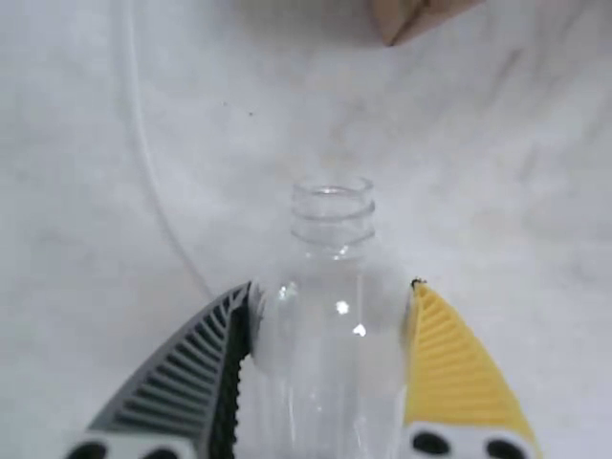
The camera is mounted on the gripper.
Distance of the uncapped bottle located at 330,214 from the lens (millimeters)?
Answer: 126
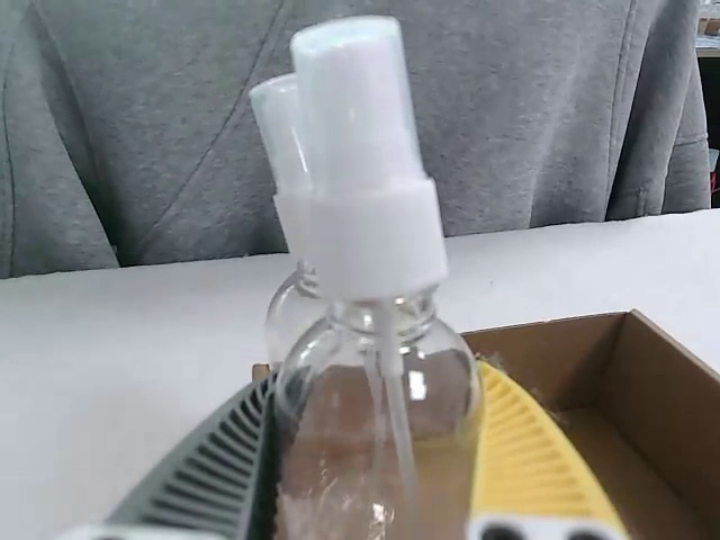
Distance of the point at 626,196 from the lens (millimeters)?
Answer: 488
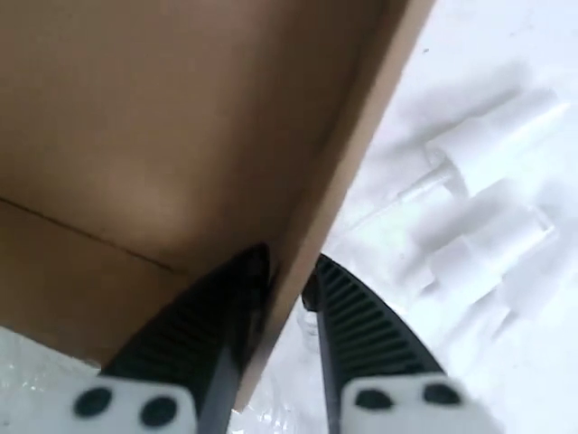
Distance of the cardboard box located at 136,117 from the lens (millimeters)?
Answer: 137
